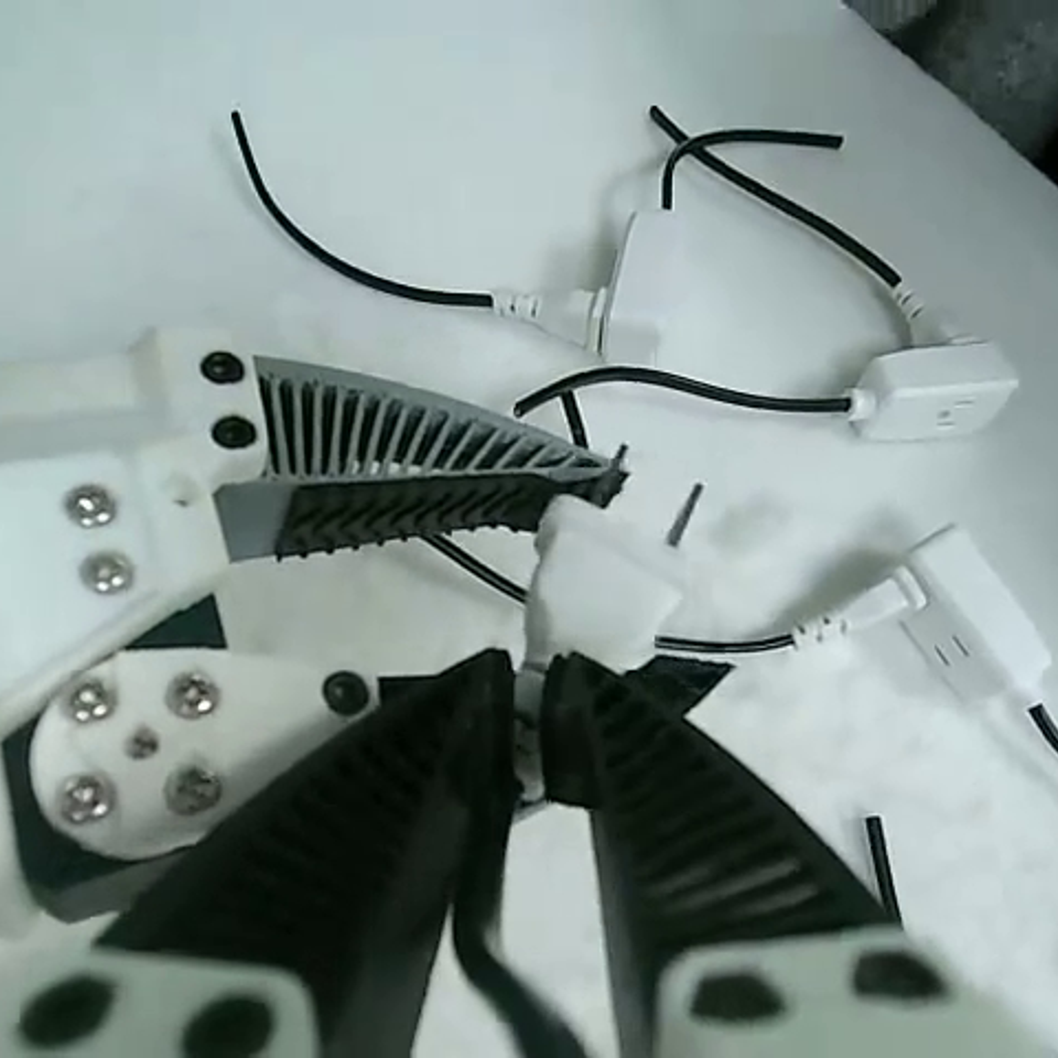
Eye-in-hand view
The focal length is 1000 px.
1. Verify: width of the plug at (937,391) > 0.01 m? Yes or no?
yes
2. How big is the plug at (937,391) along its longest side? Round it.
0.05 m
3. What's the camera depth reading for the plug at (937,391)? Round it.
0.33 m
